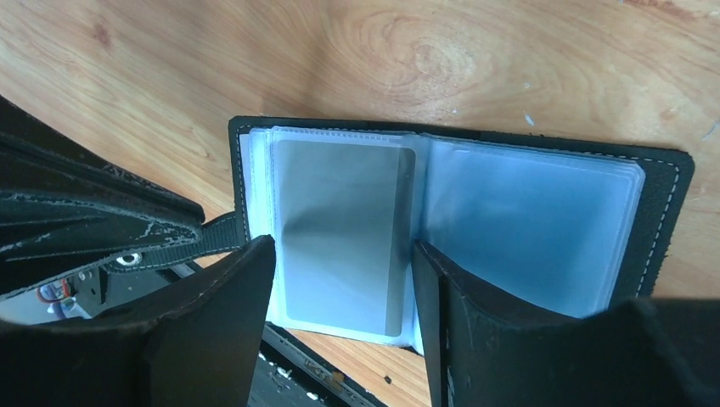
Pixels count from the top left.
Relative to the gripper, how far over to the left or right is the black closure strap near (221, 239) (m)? 0.053 m to the left.
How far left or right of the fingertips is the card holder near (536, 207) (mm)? 65 mm to the right.
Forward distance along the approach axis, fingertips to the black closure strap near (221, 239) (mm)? 7 mm.
